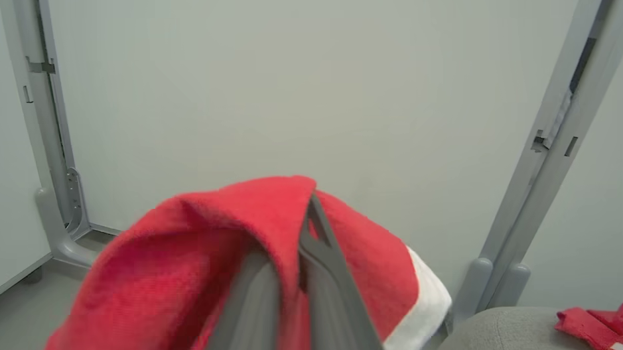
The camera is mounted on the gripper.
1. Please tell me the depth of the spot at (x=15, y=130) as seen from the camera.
The spot at (x=15, y=130) sits about 23.9 inches away.
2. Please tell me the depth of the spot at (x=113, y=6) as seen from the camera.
The spot at (x=113, y=6) sits about 24.9 inches away.
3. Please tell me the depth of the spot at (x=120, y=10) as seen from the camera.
The spot at (x=120, y=10) sits about 24.9 inches away.
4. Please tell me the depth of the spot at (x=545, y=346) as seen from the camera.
The spot at (x=545, y=346) sits about 13.6 inches away.
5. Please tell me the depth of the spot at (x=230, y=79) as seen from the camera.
The spot at (x=230, y=79) sits about 25.6 inches away.
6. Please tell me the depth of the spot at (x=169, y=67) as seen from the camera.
The spot at (x=169, y=67) sits about 26.1 inches away.
